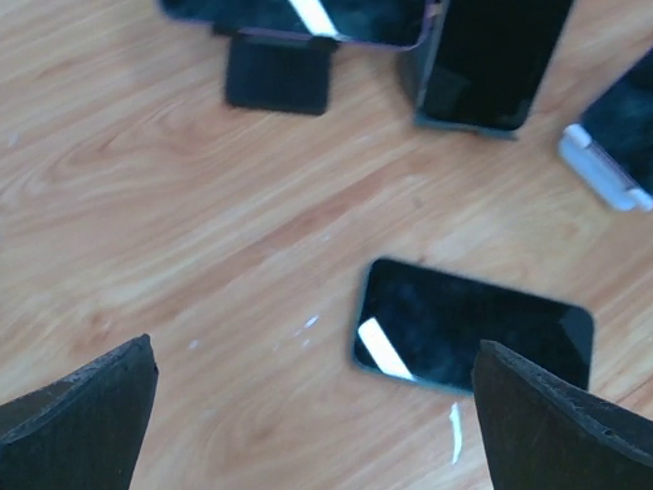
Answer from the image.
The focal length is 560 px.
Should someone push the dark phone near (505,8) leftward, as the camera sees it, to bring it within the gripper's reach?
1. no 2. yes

2.

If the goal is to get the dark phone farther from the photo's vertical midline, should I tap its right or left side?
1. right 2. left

2.

